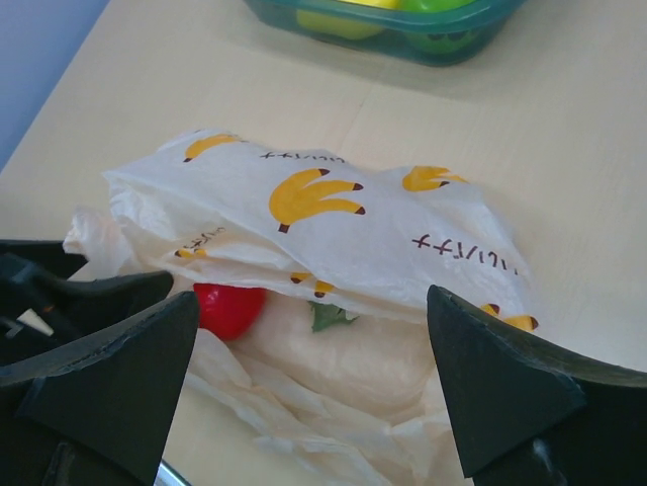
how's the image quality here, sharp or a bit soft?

a bit soft and hazy

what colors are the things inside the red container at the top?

the container is teal, with yellow and green things inside

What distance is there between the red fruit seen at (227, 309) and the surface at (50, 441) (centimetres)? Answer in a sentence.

distance from the red fruit seen at (227, 309) to the surface at (50, 441) is roughly 25.9 cm

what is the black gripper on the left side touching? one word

bag

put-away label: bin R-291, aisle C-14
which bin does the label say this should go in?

it should go in bin R-291.

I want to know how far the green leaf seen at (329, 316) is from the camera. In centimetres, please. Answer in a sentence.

In this image, the depth of the green leaf seen at (329, 316) is roughly 34.8 cm.

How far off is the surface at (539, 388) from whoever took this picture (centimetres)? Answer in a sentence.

From the viewpoint of this photo, the surface at (539, 388) is 7.1 cm away.

